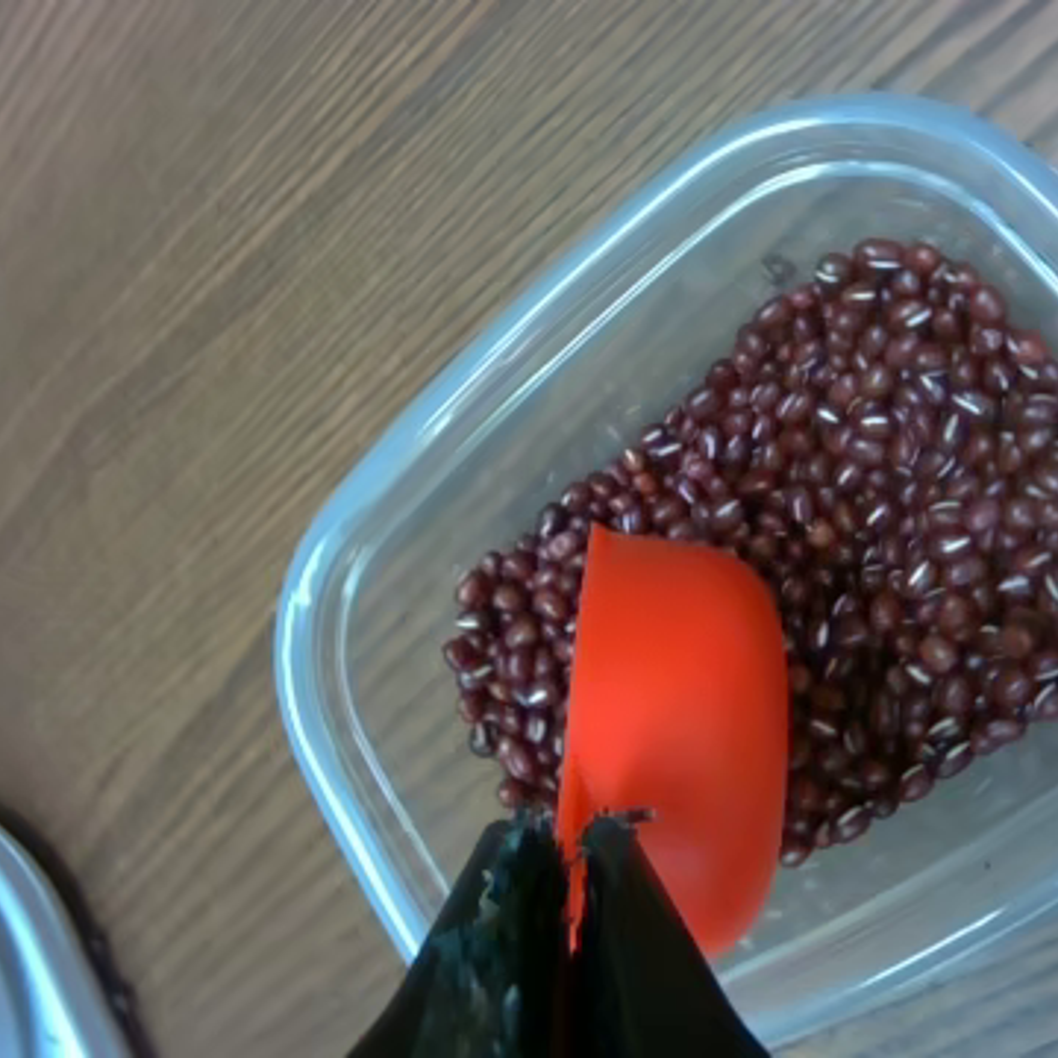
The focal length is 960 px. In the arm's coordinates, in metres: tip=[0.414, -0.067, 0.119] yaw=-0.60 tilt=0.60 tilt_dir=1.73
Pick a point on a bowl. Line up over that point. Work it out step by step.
Bowl: at (839, 171)
Where the gripper would land: (803, 703)
Error right in the picture ≈ 0.013 m
Error up in the picture ≈ 0.087 m
Picture right, in the arm's axes = (cos(yaw), sin(yaw)) = (cos(-0.60), sin(-0.60)) = (0.825, -0.565)
Picture up, in the arm's axes = (-sin(yaw), cos(yaw)) = (0.565, 0.825)
Move = error right × picture right + error up × picture up = 0.013 × (0.825, -0.565) + 0.087 × (0.565, 0.825) = (0.060, 0.064) m
New position = tip + move = (0.414, -0.067) + (0.060, 0.064) = (0.474, -0.003) m
Distance to move = √(0.060² + 0.064²) = 0.088 m
Lined up to begin with (within 0.02 m)? 0.088 ≥ 0.02, so no
